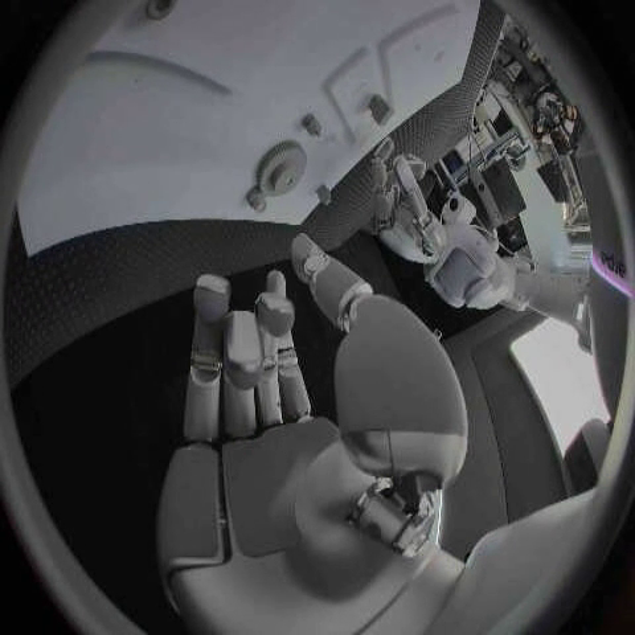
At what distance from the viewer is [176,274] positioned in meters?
0.200

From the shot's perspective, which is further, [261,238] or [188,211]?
[261,238]

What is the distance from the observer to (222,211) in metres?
0.172

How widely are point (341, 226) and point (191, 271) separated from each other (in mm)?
449

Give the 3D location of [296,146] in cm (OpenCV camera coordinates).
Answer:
(-1.6, -13.9, 15.0)

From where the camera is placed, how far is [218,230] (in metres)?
0.200

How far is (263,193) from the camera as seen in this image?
178mm

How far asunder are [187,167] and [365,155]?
0.891ft

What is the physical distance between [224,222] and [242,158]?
80 mm

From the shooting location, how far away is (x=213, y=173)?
12.6 cm

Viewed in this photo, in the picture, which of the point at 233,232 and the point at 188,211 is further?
the point at 233,232

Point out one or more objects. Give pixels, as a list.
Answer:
- empty palm (258, 465)

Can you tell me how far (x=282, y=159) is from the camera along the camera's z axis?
149 millimetres

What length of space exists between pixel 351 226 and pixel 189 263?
52.9 centimetres

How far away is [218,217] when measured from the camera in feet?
0.579

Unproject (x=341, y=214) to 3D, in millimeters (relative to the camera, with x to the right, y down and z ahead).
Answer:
(78, -215, 442)

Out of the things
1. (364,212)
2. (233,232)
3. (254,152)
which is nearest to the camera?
(254,152)

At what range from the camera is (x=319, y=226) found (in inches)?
16.60
